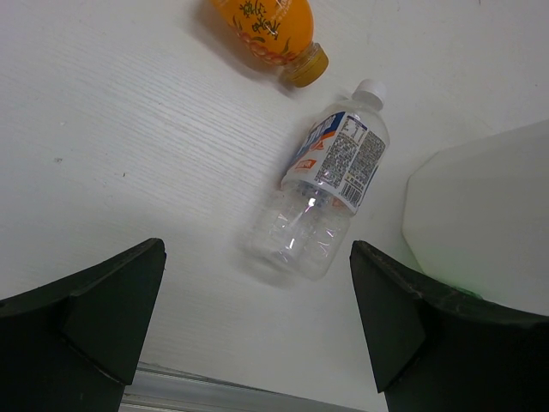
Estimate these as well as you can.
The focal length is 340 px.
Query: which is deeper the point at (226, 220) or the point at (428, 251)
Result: The point at (428, 251).
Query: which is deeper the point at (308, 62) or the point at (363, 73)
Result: The point at (363, 73).
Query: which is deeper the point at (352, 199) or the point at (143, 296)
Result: The point at (352, 199).
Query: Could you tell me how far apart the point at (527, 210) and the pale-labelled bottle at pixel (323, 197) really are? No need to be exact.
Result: 0.15 metres.
